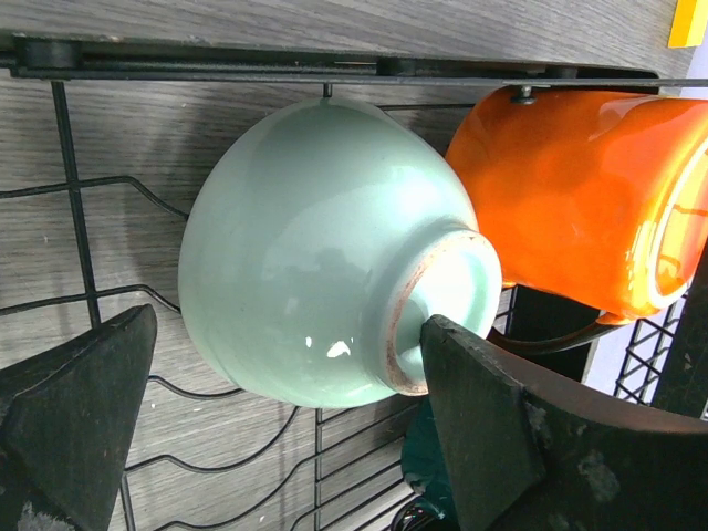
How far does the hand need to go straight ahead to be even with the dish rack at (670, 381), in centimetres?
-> 0.9 cm.
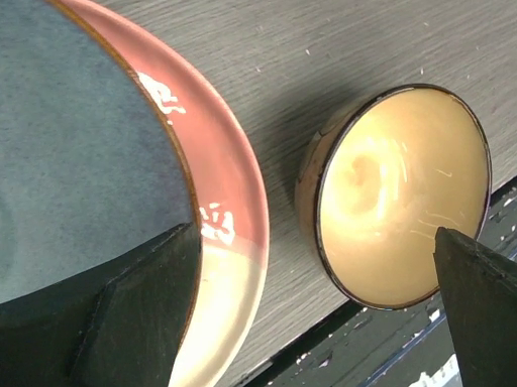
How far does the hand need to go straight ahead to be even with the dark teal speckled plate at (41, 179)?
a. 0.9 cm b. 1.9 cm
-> b
